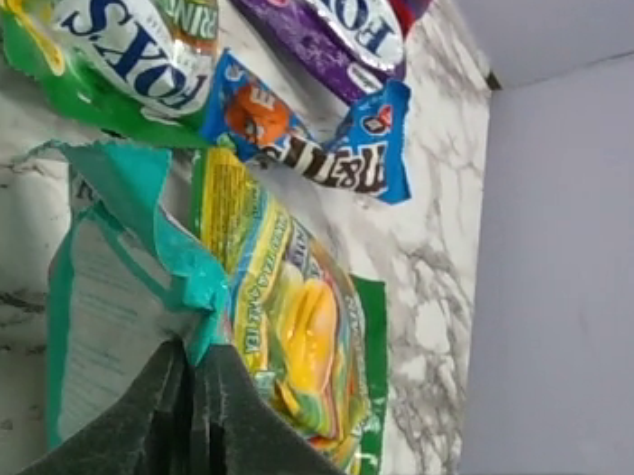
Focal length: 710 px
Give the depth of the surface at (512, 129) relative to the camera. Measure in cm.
Close to 71.8cm.
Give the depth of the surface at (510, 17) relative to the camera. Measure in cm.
Close to 67.0cm.
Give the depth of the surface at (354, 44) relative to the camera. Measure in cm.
Close to 38.9cm.
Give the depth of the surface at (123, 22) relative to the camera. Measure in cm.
Close to 22.6cm.
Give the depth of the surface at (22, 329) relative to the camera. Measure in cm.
Close to 23.2cm.
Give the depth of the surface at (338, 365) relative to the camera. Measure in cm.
Close to 31.1cm.
